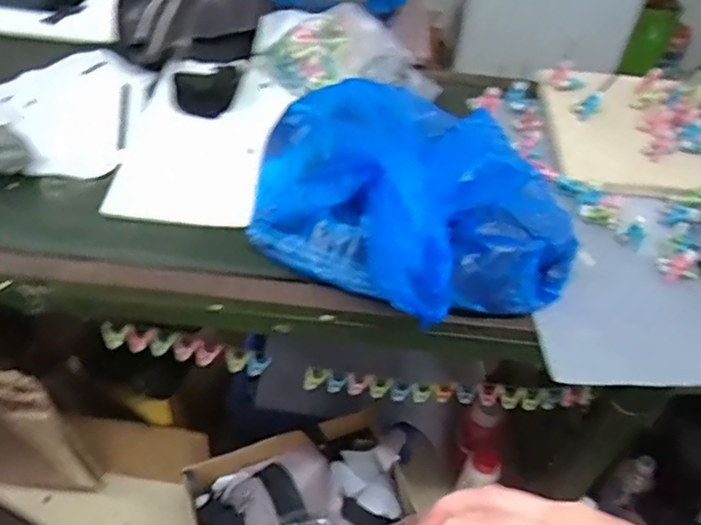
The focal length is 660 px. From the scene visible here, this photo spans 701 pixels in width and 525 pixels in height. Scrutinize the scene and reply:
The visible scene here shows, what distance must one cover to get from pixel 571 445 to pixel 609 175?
22.30 inches

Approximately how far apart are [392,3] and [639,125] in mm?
491

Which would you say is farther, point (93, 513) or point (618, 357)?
point (93, 513)

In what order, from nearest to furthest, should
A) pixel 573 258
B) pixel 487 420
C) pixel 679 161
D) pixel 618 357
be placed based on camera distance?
1. pixel 618 357
2. pixel 573 258
3. pixel 679 161
4. pixel 487 420

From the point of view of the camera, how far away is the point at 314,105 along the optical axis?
0.948 m

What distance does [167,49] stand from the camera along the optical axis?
1133 millimetres

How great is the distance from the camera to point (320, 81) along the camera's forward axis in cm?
110.0

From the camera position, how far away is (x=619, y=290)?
2.792 feet

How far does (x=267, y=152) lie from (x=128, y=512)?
0.878m

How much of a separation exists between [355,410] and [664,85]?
830 millimetres

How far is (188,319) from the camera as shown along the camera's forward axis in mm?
829

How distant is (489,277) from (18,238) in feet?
2.059

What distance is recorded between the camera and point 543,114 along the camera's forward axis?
3.605 ft

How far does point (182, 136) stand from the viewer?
1.007 m

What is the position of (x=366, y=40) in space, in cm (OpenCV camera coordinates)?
(2.8, -38.0, 112.1)

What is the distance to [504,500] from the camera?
0.344m

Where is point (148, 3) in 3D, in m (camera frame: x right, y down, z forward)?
(-0.377, -0.482, 1.224)

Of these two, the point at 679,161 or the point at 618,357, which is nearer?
the point at 618,357

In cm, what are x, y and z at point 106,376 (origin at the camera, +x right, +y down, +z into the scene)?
(-44.3, 20.7, 119.2)

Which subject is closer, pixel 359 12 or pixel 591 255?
pixel 591 255

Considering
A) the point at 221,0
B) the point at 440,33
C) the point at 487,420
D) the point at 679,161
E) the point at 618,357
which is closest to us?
the point at 618,357

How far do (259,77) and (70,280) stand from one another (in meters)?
0.483

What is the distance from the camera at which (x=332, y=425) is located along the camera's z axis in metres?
1.341
